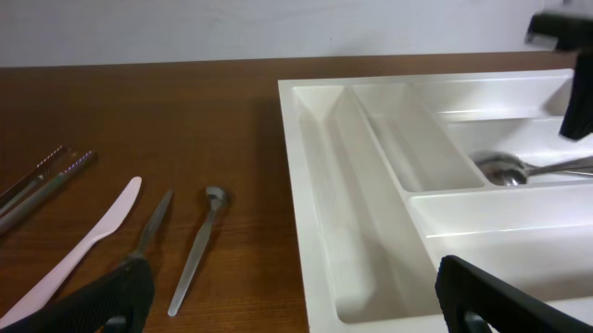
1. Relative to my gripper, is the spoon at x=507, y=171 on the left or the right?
Right, I think.
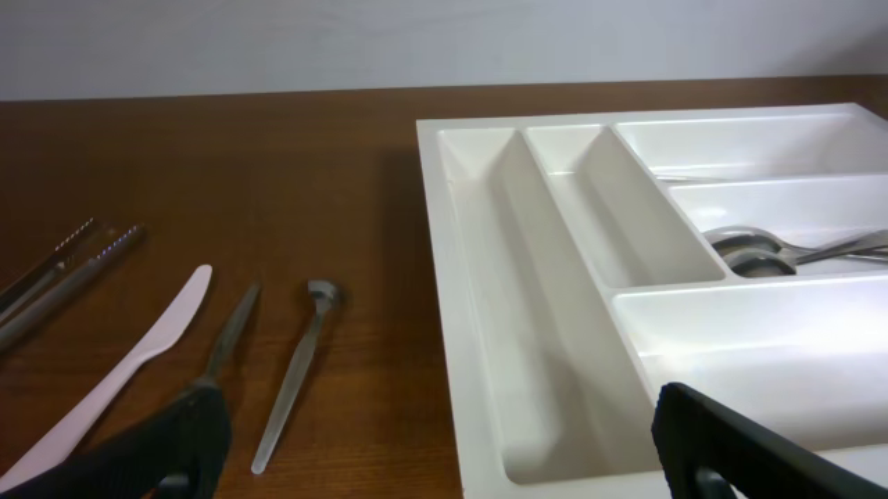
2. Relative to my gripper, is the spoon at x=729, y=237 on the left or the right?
Right, I think.
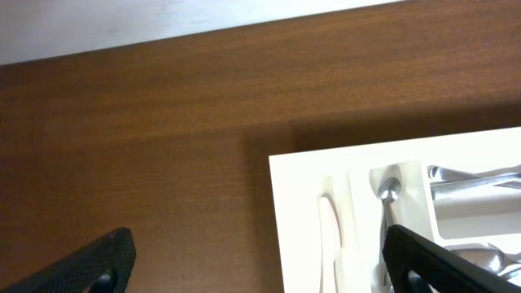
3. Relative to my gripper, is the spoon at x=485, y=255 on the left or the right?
Right, I think.
